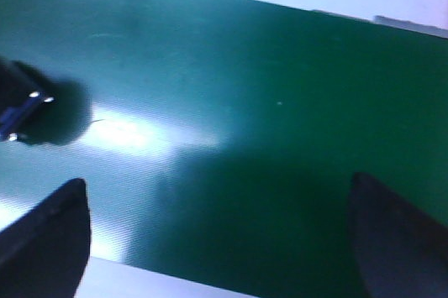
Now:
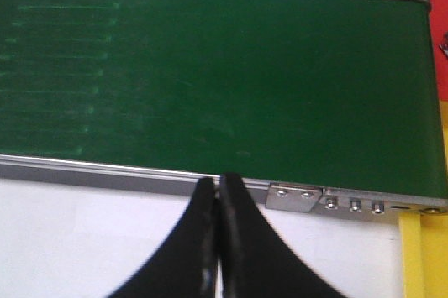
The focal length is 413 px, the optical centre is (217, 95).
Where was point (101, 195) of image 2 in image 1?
hidden
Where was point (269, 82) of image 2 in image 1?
[273, 153]
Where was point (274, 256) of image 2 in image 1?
on the gripper
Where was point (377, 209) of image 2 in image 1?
out of view
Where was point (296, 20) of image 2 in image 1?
[325, 58]
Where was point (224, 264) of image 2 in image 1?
on the gripper
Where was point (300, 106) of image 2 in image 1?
[311, 195]
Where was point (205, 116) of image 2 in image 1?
[179, 195]
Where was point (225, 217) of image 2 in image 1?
on the gripper
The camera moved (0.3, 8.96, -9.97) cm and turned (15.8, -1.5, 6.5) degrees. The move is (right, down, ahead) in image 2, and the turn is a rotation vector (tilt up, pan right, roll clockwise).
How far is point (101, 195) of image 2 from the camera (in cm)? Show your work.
Same point in image 1: hidden, so can't triangulate
Depth by eye ≈ 33.3 cm
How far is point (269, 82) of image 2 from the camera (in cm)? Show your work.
Same point in image 1: (273, 153)
Lens distortion: small
With the camera's turn undone = (273, 153) rotated by (-15.8, 1.5, -6.5) degrees = (303, 269)
Disparity in y = 269 − 82 = 187 px
Pixels from centre = 269 − 95 = 174 px
Depth = (focal length × move down − pixels from centre × move ahead) / disparity = (413 × 8.96 − 174 × (-9.97)) / 187 = (3700.48 − (-1734.78)) / 187 = 5435.26 / 187 = 29.1 cm
